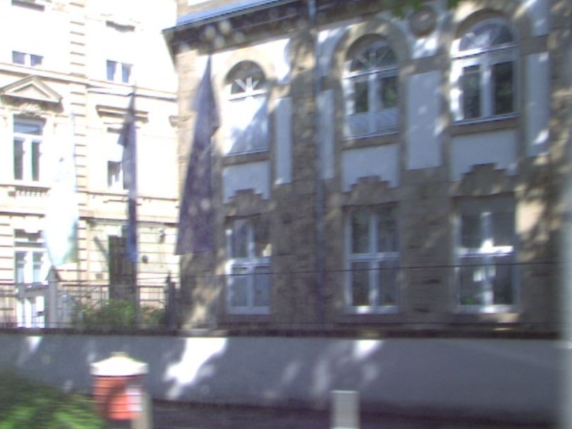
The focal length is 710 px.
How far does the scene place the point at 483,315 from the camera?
13.8m

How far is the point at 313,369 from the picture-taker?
8.93 m

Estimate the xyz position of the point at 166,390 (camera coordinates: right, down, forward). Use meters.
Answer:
(-1.75, 2.46, 10.03)

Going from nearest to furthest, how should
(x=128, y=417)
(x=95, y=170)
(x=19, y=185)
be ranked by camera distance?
1. (x=128, y=417)
2. (x=19, y=185)
3. (x=95, y=170)

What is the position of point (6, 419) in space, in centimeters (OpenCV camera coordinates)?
(-231, 162, 561)

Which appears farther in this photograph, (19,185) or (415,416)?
(19,185)

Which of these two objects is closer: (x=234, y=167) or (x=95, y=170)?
(x=234, y=167)

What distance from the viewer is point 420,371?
8.28 m

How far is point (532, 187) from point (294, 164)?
5.15m

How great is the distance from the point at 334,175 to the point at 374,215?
1.23 metres

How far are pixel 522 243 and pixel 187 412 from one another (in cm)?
767

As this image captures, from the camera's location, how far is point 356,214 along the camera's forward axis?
1619cm

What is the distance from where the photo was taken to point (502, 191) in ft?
46.2

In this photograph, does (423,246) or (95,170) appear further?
(95,170)

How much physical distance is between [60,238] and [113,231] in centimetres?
1119

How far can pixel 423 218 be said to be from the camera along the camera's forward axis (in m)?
14.8

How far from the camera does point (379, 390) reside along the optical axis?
8499mm

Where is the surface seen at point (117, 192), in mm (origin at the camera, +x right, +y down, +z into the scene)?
(-6275, -762, 26324)

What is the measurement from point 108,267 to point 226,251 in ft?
33.3

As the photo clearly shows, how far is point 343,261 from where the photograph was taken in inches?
614

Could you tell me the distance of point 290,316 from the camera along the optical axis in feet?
52.4

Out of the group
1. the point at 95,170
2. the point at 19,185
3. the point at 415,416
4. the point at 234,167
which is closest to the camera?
the point at 415,416

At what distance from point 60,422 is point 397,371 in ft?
13.7
